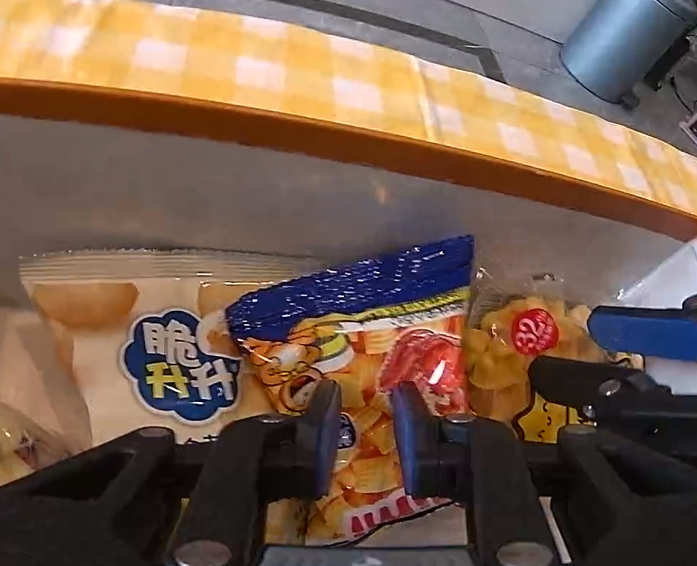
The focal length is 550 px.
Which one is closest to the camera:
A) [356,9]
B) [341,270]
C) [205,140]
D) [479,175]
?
[205,140]

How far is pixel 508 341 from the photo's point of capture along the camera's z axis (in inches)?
7.68

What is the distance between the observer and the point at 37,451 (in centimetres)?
12.6

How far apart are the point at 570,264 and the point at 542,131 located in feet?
0.80

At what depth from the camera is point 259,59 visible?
0.33 metres

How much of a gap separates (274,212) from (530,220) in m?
0.08

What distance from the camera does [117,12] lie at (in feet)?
1.00

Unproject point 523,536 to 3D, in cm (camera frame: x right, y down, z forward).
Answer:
(2.3, 3.3, 6.4)

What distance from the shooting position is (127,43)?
0.29m

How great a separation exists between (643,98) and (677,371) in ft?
5.64

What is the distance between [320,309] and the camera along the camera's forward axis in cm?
17.5

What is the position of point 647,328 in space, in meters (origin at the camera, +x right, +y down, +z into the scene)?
(0.113, 0.018, 0.185)

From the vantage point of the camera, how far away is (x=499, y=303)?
0.20m

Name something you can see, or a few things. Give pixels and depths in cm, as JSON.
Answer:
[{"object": "blue cloud logo", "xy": [158, 356], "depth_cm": 15.6}]

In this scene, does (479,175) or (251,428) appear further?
(479,175)

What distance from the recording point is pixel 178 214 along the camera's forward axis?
153 mm

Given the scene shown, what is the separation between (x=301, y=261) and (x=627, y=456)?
120 mm

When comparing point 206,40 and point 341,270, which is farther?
point 206,40
